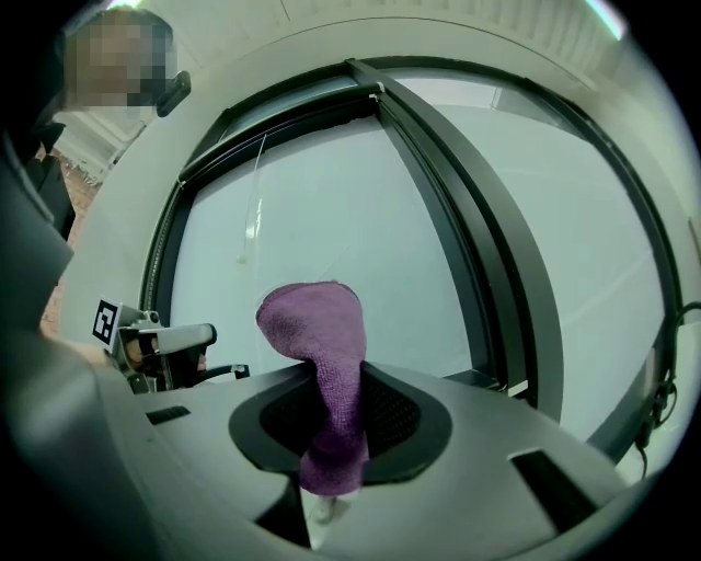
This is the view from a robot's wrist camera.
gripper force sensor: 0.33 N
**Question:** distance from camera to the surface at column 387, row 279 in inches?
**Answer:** 11.5 in

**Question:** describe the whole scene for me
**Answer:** A fisheye view shows a gripper holding a purple cloth in front of a large dark-framed window with pale panes. A person with a blurred face is at the upper left, and a device with a black-and-white square marker is at the left. Some dark cables hang along the right edge.

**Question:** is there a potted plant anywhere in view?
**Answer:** No, none visible.

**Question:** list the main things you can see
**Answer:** Purple cloth, gripper, dark-framed window, black-and-white marker, cables, a person

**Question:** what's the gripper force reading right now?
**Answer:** 0.33 N

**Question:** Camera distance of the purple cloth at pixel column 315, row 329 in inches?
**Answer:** 3.8 in

